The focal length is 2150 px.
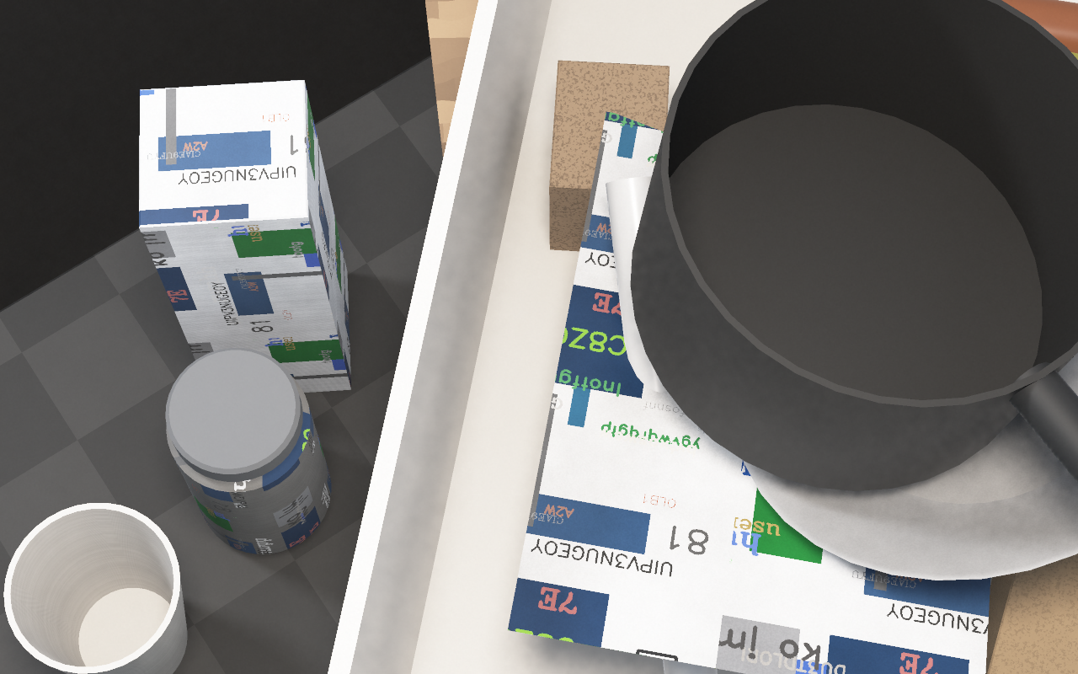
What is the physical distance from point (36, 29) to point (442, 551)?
19.95 inches

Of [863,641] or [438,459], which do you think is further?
[438,459]

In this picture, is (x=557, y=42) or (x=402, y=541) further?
(x=557, y=42)

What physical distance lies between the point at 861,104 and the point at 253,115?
0.286 metres

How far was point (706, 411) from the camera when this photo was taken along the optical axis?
36.91 inches

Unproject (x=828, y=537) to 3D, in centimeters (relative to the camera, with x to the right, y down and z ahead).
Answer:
(12.8, 8.9, 95.2)

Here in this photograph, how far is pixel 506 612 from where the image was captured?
1086 mm

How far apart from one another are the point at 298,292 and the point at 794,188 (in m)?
0.237

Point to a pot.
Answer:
(867, 238)

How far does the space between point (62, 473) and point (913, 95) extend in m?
0.475

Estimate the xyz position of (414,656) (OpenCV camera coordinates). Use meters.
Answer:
(-0.062, 0.160, 1.078)

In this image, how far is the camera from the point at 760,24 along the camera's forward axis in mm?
927

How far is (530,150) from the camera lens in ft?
3.885

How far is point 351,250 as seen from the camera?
45.92 inches

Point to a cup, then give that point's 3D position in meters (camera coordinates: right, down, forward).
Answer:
(98, 593), at (-0.222, 0.129, 1.085)

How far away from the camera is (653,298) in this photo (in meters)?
0.928

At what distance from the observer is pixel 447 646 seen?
1.080 meters

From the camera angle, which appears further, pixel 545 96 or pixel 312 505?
pixel 545 96

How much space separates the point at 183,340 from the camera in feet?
3.764
